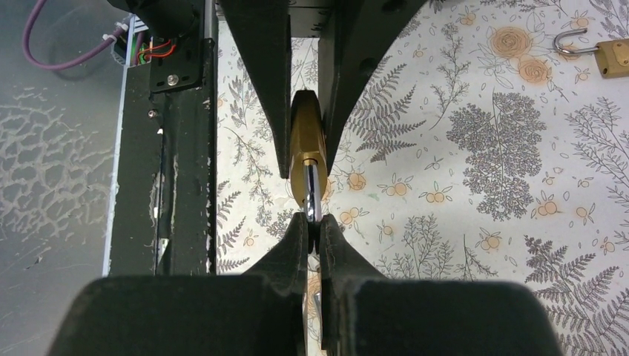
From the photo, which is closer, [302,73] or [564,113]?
[564,113]

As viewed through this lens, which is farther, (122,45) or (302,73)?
(122,45)

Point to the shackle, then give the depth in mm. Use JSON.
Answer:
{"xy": [314, 194], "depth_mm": 138}

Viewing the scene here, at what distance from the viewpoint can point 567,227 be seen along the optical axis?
27.9 centimetres

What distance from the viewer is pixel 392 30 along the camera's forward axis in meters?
0.112

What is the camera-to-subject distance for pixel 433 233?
0.983 feet

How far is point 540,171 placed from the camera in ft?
0.971

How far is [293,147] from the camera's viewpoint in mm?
150

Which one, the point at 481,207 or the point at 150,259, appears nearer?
the point at 481,207

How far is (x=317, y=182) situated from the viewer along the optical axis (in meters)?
0.140

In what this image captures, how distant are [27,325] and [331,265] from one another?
0.441 m

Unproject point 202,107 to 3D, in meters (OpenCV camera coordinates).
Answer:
(-0.140, -0.091, 0.390)

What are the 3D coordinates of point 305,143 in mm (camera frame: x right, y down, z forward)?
(-5, -17, 142)

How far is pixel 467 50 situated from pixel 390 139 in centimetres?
13.1

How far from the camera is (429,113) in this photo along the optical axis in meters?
0.332

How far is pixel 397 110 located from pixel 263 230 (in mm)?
189

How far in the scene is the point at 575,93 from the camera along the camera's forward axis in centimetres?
30.9

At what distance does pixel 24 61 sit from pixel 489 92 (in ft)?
2.104
